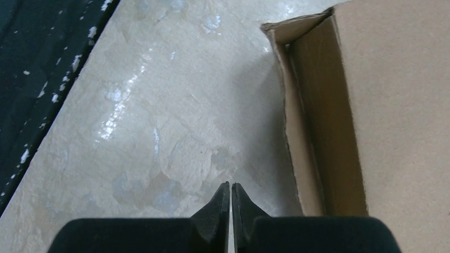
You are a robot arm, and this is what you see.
Prompt: Looking at this frame, should the TCP go left to align with the box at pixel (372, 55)? (yes/no)
Response: no

